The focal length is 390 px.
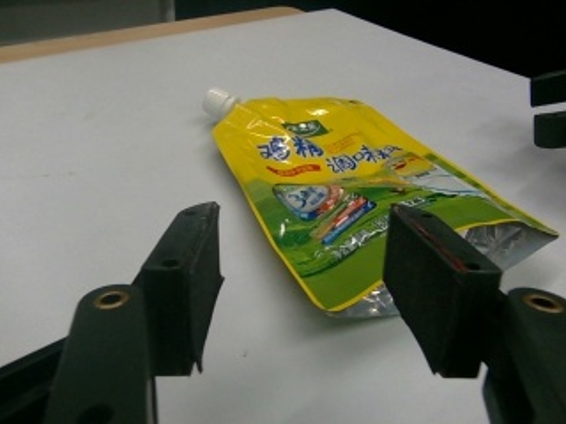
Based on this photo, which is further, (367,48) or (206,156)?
(367,48)

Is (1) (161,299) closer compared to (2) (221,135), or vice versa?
(1) (161,299)

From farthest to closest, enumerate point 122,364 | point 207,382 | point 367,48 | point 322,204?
point 367,48, point 322,204, point 207,382, point 122,364

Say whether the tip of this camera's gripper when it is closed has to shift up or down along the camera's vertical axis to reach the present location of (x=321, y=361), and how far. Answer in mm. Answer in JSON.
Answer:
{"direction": "down", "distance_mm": 54}

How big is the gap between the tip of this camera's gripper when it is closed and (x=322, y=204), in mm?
95

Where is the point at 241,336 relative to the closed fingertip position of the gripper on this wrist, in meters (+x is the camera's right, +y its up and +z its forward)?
(-0.023, -0.045, 0.048)

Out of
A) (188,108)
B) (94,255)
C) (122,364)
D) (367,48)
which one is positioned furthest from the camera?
(367,48)

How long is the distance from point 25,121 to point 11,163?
0.169ft

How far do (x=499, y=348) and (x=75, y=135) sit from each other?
269 millimetres

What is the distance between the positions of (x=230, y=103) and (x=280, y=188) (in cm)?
8.4

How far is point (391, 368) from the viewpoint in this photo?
0.16 meters

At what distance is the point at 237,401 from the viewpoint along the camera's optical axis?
0.466 ft

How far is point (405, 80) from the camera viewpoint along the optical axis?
1.288ft

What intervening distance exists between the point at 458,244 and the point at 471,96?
0.35 m

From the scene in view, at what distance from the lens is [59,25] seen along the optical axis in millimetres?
1352

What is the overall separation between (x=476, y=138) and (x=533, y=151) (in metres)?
0.04

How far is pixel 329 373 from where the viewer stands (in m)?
0.15

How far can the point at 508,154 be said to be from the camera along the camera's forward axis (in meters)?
0.30

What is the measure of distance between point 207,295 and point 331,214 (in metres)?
0.12

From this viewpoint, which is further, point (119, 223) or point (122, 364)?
point (119, 223)

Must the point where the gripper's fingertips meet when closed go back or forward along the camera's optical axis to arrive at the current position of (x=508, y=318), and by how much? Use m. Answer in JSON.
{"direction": "back", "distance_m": 0.046}

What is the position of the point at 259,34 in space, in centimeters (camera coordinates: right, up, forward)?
(-2.8, 20.8, 44.8)

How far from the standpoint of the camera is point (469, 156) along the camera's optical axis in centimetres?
29.4

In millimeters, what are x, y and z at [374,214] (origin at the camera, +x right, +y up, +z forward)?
(42, -1, 179)

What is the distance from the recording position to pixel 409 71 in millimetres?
413

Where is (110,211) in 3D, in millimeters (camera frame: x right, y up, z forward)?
(-94, 0, 206)

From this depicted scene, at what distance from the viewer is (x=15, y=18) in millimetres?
1251
